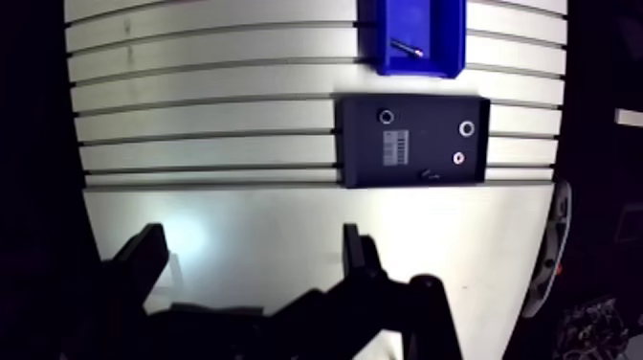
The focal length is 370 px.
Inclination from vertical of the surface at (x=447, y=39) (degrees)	9 deg
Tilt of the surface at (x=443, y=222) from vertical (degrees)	90 deg
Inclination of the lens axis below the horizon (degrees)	72 deg
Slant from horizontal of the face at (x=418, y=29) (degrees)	1 deg
